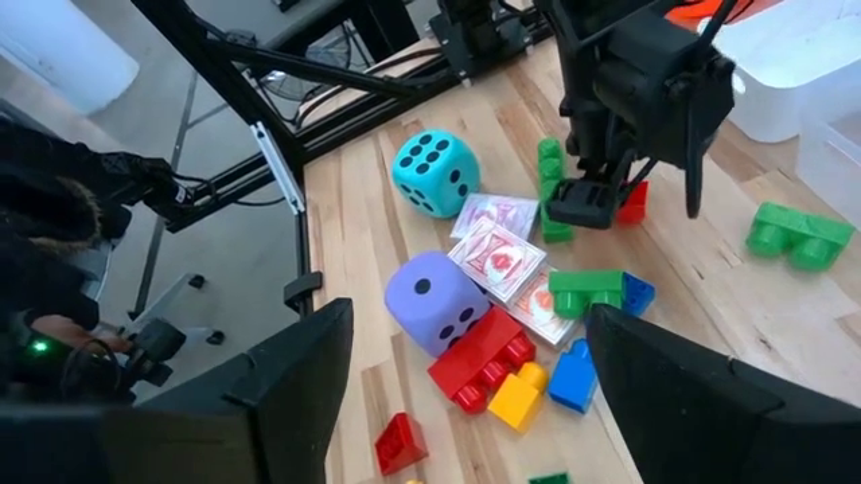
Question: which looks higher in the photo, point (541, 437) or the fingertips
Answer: In the photo, the fingertips appear higher than point (541, 437).

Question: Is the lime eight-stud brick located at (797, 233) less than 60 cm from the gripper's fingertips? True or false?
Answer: True

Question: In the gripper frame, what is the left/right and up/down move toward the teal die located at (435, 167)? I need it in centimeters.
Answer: It's 0.7 cm left and 3.9 cm down.

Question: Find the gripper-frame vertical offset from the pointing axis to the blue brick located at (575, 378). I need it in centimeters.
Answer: Shift 18.1 cm down.

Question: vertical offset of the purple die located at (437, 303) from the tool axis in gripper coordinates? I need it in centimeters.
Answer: Go 13.8 cm down.

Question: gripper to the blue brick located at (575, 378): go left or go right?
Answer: Right for the blue brick located at (575, 378).

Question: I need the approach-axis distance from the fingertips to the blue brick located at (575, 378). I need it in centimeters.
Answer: Approx. 21.1 cm.

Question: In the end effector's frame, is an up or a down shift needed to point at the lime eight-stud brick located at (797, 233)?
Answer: The gripper should go down.

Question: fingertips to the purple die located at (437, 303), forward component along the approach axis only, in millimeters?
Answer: Roughly 265 mm ahead of the tips.

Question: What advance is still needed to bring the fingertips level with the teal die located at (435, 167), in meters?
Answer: 0.408 m or so.

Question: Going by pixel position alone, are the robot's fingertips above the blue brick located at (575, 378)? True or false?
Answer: True.

